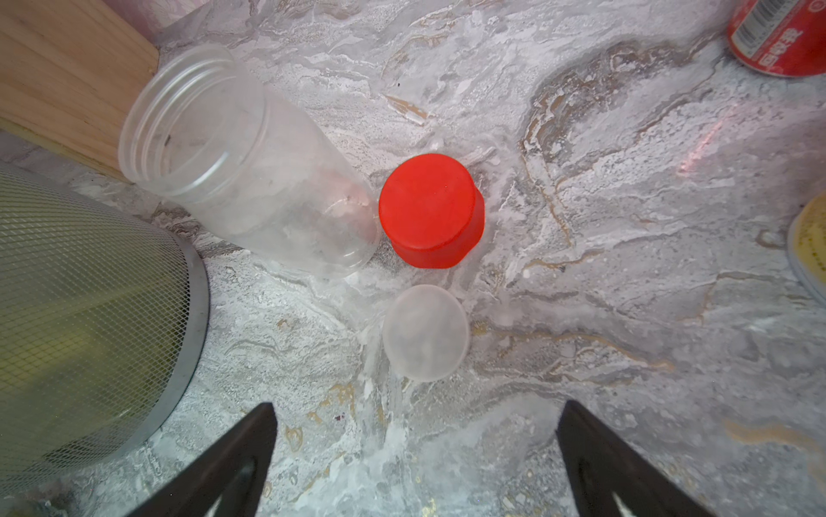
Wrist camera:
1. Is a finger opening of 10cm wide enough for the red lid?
yes
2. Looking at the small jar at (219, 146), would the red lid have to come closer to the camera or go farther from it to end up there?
closer
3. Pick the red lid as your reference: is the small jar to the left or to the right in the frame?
left
